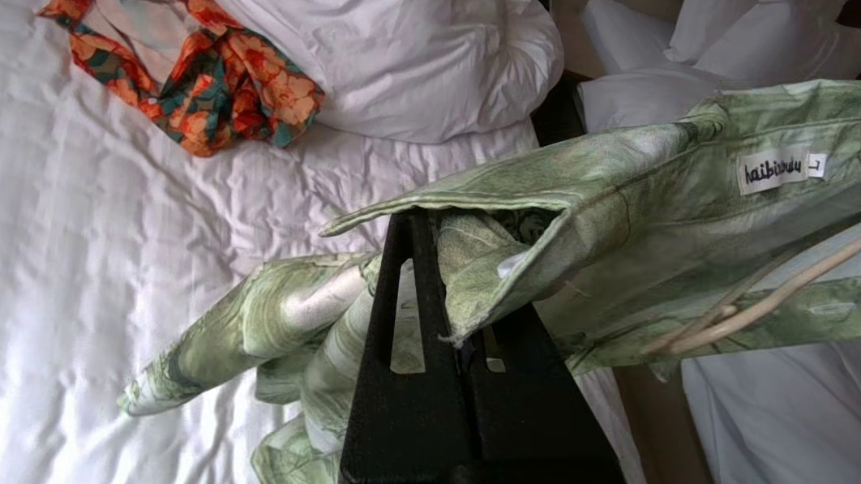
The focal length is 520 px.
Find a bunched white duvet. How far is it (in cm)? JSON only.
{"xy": [396, 36], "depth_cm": 90.5}
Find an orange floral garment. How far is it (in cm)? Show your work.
Location: (194, 61)
Edge pixels: (138, 109), (219, 5)
Span in the image = sqrt((219 - 138)^2 + (109 - 5)^2) = 132 px
Actual span: about 21.7 cm
Depth = focal length * actual span / span in the image = 520 * 21.7 / 132 = 85.5 cm
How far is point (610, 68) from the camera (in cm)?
183.4
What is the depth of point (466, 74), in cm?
99.9
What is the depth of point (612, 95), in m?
1.646
